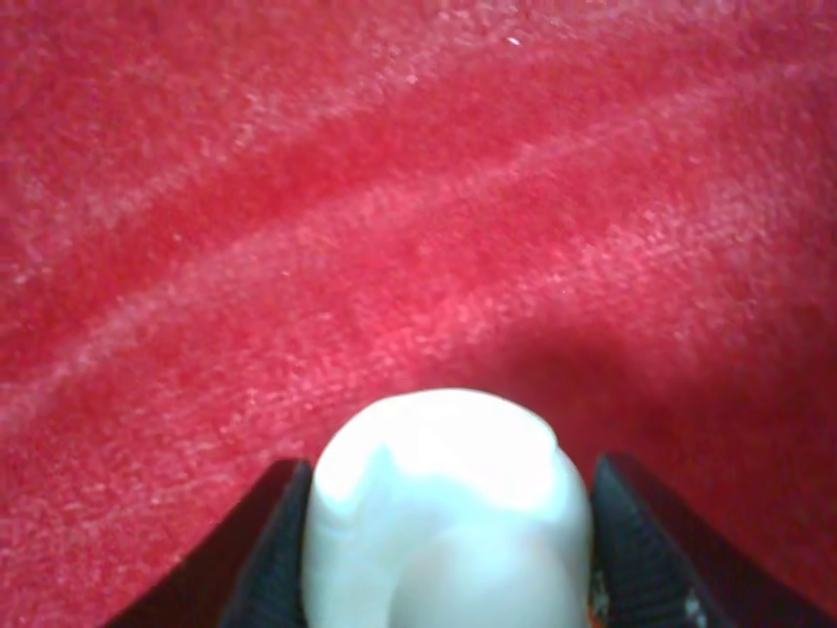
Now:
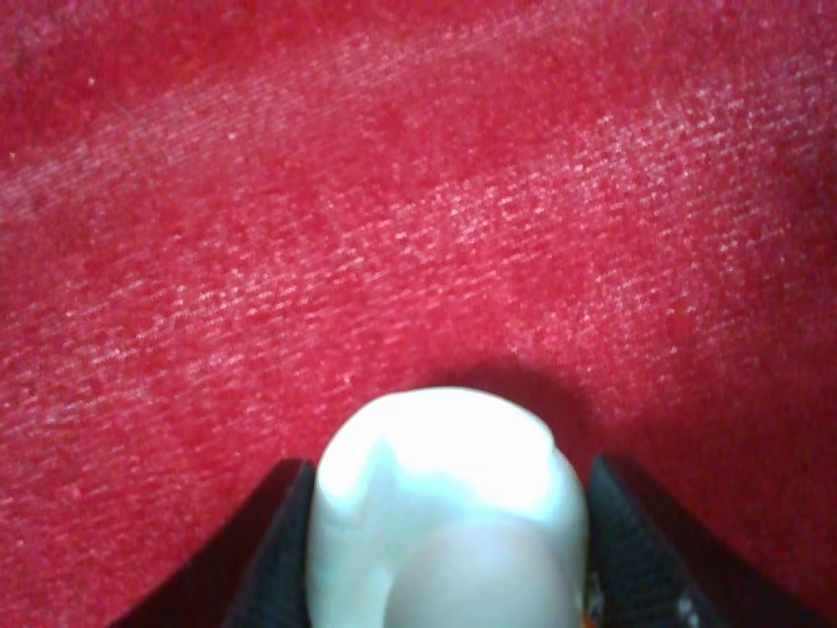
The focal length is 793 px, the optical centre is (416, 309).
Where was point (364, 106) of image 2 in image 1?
[386, 241]
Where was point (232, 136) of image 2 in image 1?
[285, 270]
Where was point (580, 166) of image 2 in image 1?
[559, 277]
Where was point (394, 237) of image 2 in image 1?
[416, 340]
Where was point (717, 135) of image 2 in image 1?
[667, 247]
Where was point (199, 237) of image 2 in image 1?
[263, 349]
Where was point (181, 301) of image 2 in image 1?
[251, 400]
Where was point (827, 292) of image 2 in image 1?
[767, 365]
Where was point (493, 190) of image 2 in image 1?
[492, 299]
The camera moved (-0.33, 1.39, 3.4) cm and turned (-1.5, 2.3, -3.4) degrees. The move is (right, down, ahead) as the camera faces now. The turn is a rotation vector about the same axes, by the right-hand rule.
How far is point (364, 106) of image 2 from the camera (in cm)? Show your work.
Same point in image 1: (386, 241)
Lens distortion: small
Corrected for the turn = (386, 241) rotated by (1.5, -2.3, 3.4) degrees = (359, 217)
Shift in y = 217 − 106 = 111 px
Pixels from centre = 217 − 309 = -92 px
Depth = (focal length × move down − pixels from centre × move ahead) ÷ shift = (793 × 1.39 − (-92) × 3.4) ÷ 111 = (1102.27 − (-312.8)) ÷ 111 = 1415.07 ÷ 111 = 12.7 cm
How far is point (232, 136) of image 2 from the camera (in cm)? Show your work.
Same point in image 1: (285, 270)
Lens distortion: small
Corrected for the turn = (285, 270) rotated by (1.5, -2.3, 3.4) degrees = (255, 240)
Shift in y = 240 − 136 = 104 px
Pixels from centre = 240 − 309 = -69 px
Depth = (focal length × move down − pixels from centre × move ahead) ÷ shift = (793 × 1.39 − (-69) × 3.4) ÷ 104 = (1102.27 − (-234.6)) ÷ 104 = 1336.87 ÷ 104 = 12.9 cm
